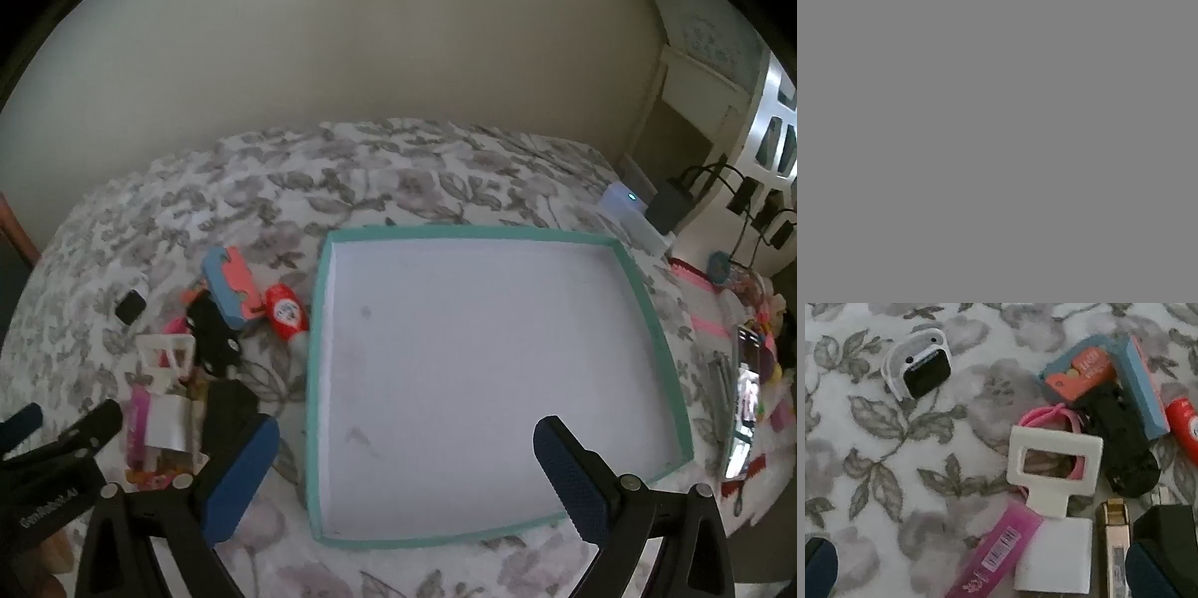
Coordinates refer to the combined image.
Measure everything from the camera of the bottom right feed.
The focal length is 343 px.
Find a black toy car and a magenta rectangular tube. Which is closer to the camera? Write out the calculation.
Black toy car: pixel (1124, 450), depth ≈ 19.9 cm
Magenta rectangular tube: pixel (990, 559), depth ≈ 17.3 cm
Compare the depths: 17.3 < 19.9
Answer: magenta rectangular tube
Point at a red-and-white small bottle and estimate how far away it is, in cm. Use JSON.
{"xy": [1194, 434], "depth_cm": 20.2}
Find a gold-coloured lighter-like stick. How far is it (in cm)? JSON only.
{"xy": [1114, 567], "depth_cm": 17.1}
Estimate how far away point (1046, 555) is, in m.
0.172
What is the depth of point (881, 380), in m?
0.263
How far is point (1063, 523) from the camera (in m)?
0.178
